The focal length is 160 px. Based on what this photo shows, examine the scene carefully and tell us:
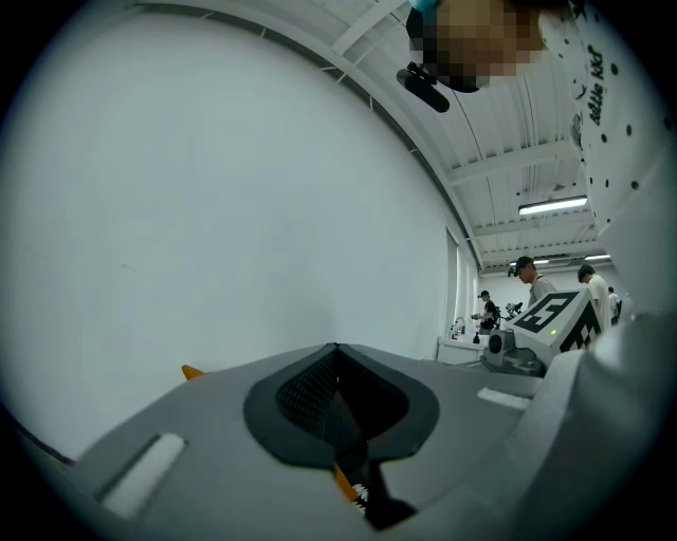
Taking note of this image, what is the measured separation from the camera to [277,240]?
518 millimetres

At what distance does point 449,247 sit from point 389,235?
217.0 cm

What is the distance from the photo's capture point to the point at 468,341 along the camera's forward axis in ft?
4.01

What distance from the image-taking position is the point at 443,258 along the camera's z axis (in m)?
1.62

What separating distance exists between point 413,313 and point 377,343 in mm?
427

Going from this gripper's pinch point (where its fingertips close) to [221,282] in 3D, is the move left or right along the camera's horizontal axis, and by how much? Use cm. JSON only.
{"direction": "left", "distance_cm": 34.1}

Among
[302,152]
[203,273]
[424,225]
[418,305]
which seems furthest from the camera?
[424,225]

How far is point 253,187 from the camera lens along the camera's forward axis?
18.56 inches

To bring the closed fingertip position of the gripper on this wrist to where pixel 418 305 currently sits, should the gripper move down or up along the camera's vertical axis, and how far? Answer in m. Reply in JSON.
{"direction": "down", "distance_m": 0.230}

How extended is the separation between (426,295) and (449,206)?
186.8cm

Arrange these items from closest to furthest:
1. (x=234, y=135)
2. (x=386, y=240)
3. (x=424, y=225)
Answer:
(x=234, y=135)
(x=386, y=240)
(x=424, y=225)

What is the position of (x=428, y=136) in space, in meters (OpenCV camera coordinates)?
(0.961, -1.391, 1.260)

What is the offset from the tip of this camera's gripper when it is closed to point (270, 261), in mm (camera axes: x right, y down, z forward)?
(-227, -76, 387)

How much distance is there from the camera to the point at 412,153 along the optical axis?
4.739 ft

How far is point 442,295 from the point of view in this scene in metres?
1.50

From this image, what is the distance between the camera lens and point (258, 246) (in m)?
0.48

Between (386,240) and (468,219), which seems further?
(468,219)

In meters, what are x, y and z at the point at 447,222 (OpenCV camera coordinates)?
(1.764, -0.739, 2.210)

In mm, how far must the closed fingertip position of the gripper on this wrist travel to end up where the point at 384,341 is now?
843

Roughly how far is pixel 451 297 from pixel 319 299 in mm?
2582

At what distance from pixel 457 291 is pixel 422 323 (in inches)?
80.76

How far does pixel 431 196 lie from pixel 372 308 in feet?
5.26

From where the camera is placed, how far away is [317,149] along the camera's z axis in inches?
25.87

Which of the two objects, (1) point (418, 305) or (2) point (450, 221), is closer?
(1) point (418, 305)

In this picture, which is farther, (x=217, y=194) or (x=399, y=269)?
(x=399, y=269)

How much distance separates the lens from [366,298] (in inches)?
30.07

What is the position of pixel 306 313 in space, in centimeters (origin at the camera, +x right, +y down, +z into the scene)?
(-11.4, 16.3, 56.1)
